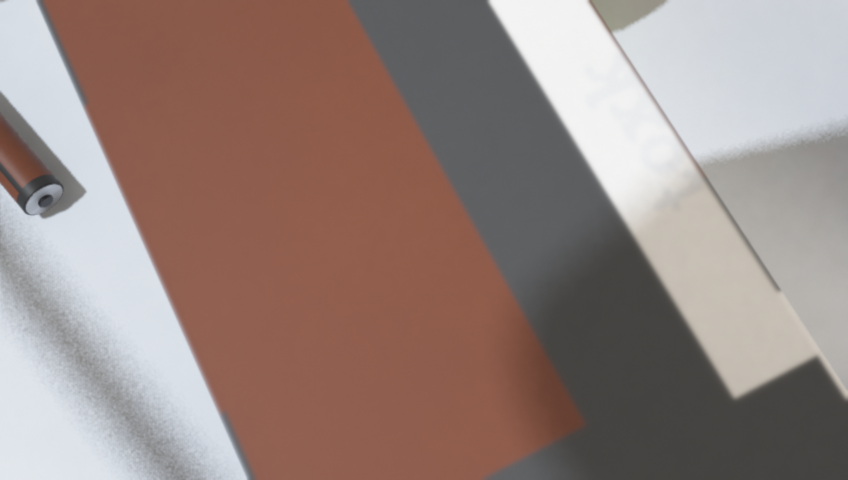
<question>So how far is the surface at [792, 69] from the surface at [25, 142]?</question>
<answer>approximately 9.9 in</answer>
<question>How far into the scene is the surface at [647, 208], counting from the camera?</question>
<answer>approximately 4.8 in</answer>
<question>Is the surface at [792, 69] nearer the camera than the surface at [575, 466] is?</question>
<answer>no</answer>
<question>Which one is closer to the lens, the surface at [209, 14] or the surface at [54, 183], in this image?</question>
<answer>the surface at [209, 14]</answer>
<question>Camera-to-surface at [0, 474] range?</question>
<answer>approximately 12.7 in</answer>
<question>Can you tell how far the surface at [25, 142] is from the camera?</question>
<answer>approximately 13.8 in</answer>
